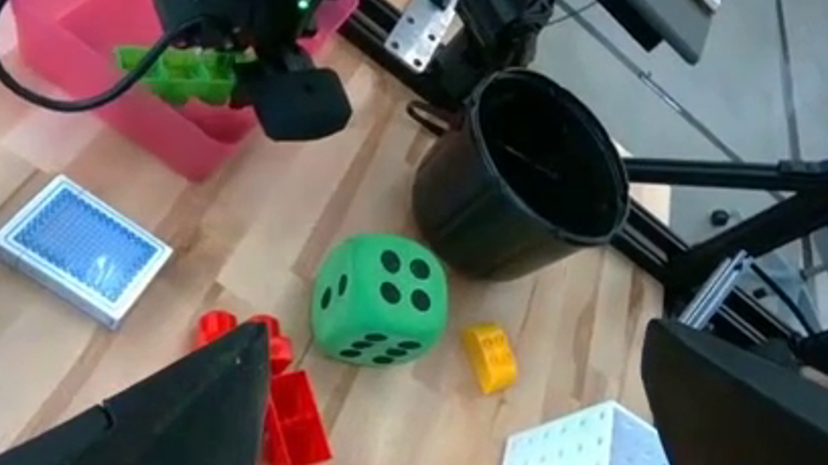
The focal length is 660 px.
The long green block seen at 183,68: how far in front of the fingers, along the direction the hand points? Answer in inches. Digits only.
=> 15.3
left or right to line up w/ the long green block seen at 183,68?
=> left
